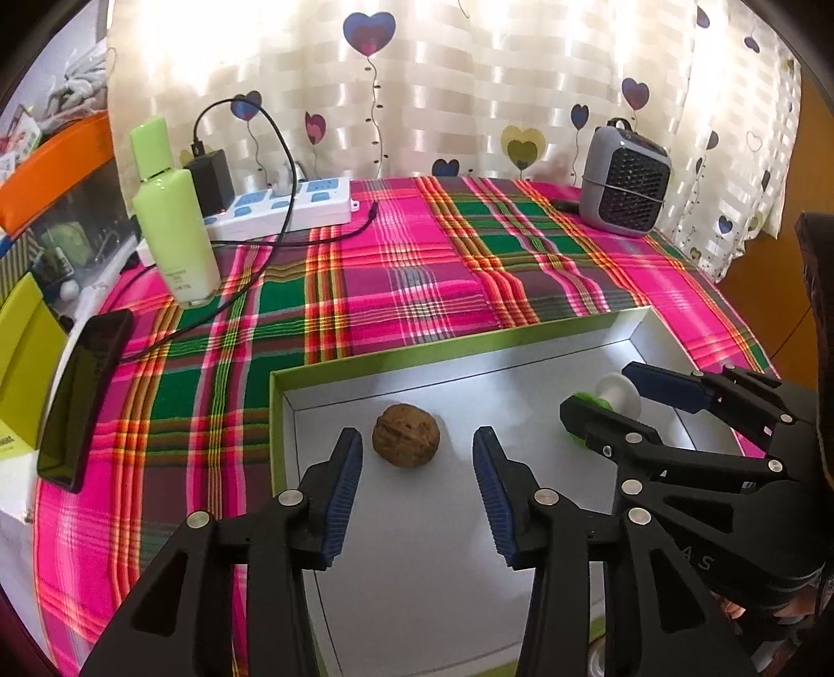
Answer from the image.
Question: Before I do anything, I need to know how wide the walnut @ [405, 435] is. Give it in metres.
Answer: 0.029 m

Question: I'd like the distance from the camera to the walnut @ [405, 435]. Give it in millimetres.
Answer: 132 mm

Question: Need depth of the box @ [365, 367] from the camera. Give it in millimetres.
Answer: 148 mm

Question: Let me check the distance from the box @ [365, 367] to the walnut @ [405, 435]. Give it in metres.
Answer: 0.037 m

